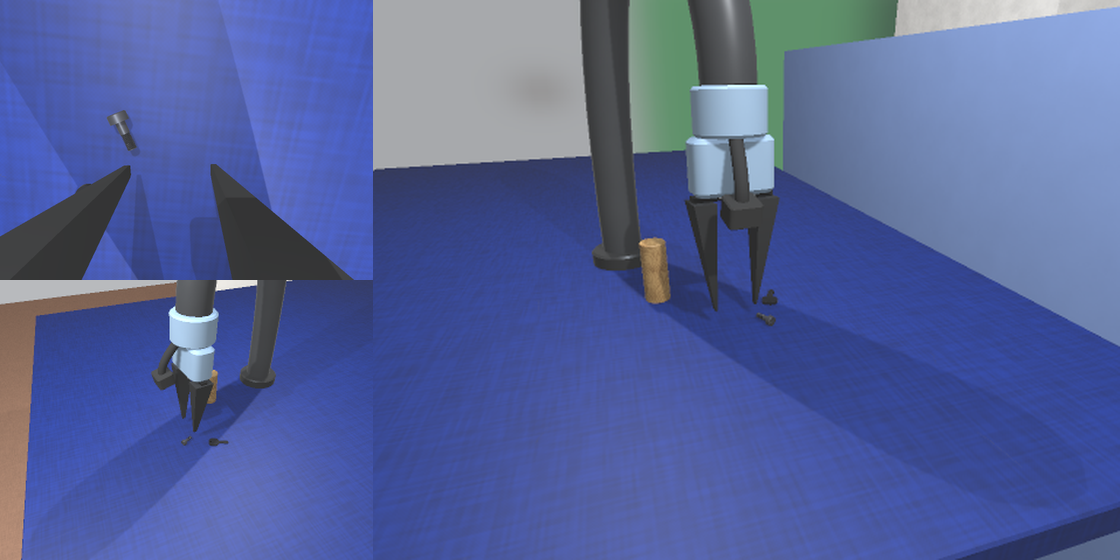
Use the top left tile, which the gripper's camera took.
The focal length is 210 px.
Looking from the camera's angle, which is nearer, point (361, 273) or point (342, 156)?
point (342, 156)

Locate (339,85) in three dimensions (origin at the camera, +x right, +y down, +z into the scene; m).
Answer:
(0.091, -0.033, 0.122)

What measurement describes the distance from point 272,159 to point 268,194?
0.081 ft

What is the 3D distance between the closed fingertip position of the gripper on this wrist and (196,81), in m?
0.05

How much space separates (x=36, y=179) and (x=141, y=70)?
9.8 cm

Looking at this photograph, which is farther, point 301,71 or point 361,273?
point 361,273

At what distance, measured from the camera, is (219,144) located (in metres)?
0.13

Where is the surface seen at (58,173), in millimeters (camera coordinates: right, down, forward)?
(-82, 21, 132)

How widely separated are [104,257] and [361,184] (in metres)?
0.18

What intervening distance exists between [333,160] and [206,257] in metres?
0.11

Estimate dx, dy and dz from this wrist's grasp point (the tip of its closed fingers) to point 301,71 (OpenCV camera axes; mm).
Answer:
(76, -57, 5)

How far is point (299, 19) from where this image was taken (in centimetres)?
11.4

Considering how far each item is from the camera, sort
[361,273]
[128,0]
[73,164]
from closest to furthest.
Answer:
[128,0] → [73,164] → [361,273]

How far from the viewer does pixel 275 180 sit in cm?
13.5

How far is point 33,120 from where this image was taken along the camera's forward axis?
0.12 metres

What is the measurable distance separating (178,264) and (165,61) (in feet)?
0.46

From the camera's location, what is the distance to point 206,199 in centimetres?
13.8

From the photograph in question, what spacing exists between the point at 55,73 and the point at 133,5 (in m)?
0.06

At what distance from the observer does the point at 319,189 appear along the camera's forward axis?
13.7 cm

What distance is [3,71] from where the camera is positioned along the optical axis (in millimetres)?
118

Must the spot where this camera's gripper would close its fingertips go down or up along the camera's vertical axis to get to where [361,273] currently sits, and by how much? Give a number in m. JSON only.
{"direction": "down", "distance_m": 0.083}

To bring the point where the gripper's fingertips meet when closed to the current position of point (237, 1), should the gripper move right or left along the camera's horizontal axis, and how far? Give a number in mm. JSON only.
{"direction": "right", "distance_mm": 37}

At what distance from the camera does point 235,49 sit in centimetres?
11.7

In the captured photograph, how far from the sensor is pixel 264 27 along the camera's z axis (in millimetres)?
115

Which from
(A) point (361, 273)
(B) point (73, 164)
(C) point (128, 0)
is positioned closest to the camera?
(C) point (128, 0)

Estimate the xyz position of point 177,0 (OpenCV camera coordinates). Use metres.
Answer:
(-0.005, -0.076, 0.111)
